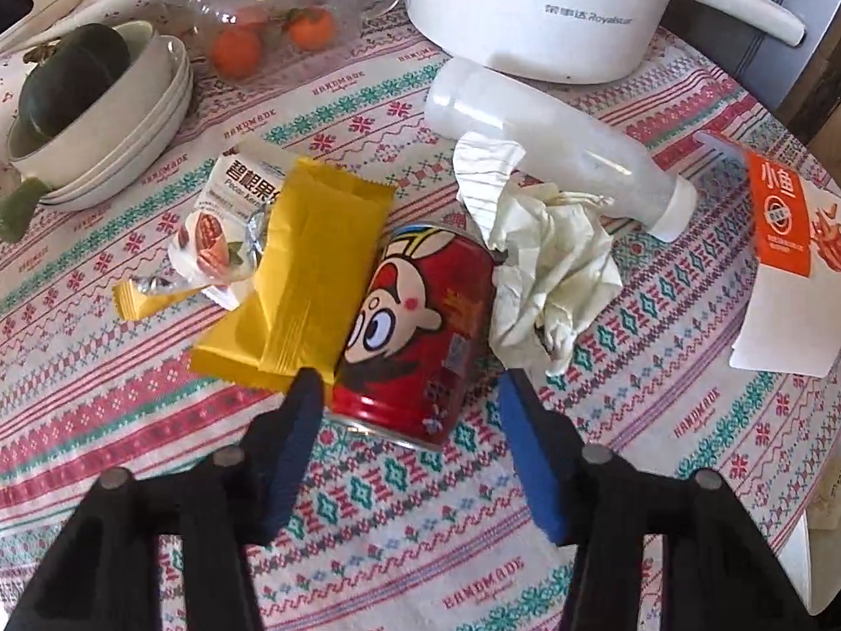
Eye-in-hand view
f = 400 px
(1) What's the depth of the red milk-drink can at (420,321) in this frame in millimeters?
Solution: 146 mm
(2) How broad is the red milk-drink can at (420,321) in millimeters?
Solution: 48 mm
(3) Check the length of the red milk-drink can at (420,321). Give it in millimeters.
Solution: 85 mm
